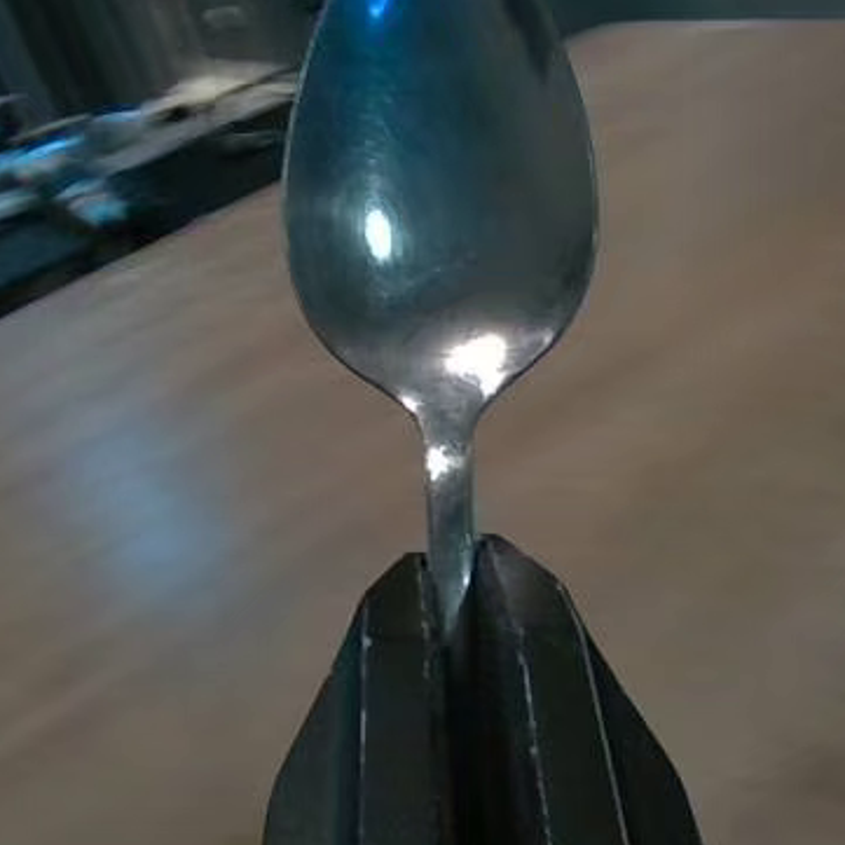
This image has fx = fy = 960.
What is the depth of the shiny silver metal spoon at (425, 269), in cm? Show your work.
True size ≈ 3.8 cm
Endpoints: (294, 282), (589, 254)
Size in the image = √((589 − 294)² + (282 − 254)²) = 296 px
Distance = focal length × true size / size in the image = 960 × 3.8 / 296 = 12.3 cm
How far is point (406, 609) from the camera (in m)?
0.094
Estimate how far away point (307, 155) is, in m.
0.124
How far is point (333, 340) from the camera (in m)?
0.122
